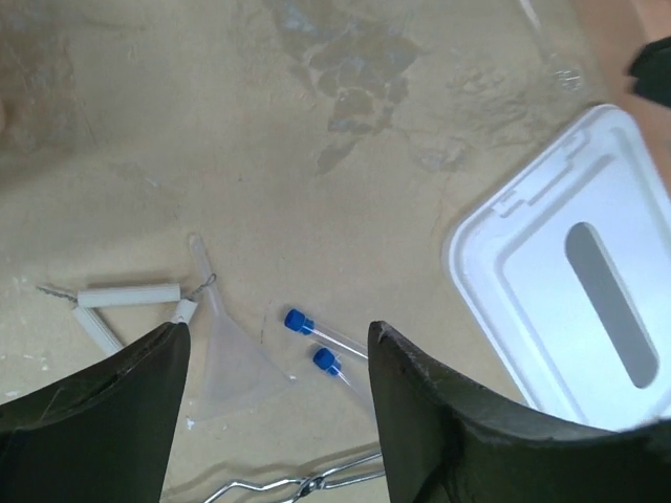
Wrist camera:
Q1. Can you tell how far pixel <240, 311> is from the camera?
A1. 28.5 centimeters

Q2. Would you say pixel <164, 405> is behind pixel <141, 274>, depth-wise, from the camera's view?
A2. nope

Q3. Pixel <599, 156> is how far from the camera?
A3. 37.9 centimeters

Q4. does pixel <441, 267> exceed 77 centimeters in distance from the camera
A4. nope

Q5. the depth at pixel <476, 328>?
A5. 35.8 centimeters

Q6. Compute the depth of pixel <462, 226> in camera coordinates.
A6. 33.7 centimeters

Q7. How far apart are pixel <141, 274> and pixel <599, 156> in real space, point to point?
A7. 36.0 centimeters

